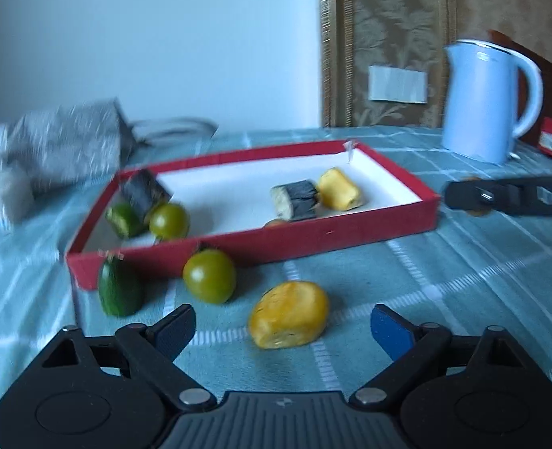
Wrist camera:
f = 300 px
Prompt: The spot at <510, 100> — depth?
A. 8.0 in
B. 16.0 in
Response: B. 16.0 in

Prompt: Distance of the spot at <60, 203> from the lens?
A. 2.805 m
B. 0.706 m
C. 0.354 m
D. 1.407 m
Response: C. 0.354 m

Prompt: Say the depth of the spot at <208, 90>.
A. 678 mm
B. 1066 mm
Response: A. 678 mm

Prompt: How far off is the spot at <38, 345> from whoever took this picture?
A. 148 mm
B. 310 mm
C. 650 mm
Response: A. 148 mm

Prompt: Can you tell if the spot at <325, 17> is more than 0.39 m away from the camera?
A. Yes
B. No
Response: A. Yes

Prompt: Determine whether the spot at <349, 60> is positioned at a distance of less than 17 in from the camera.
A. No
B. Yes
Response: A. No

